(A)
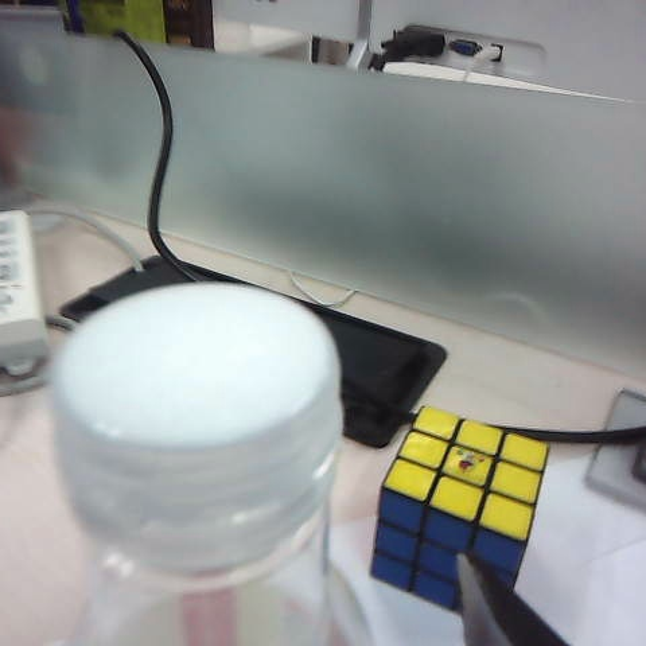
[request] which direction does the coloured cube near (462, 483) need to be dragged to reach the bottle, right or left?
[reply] left
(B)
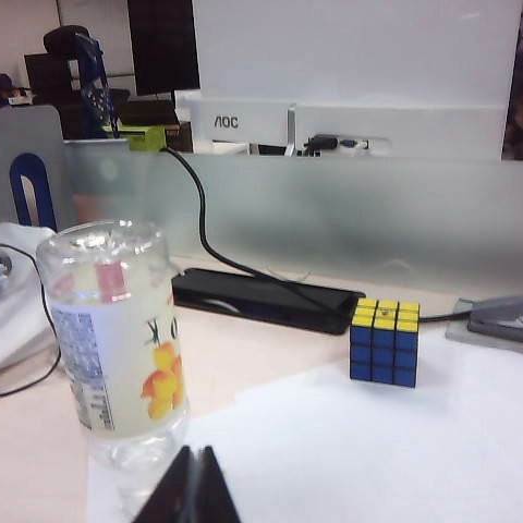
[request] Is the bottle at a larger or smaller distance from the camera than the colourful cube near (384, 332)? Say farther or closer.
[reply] closer
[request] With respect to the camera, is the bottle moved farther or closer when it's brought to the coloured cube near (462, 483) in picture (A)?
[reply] farther
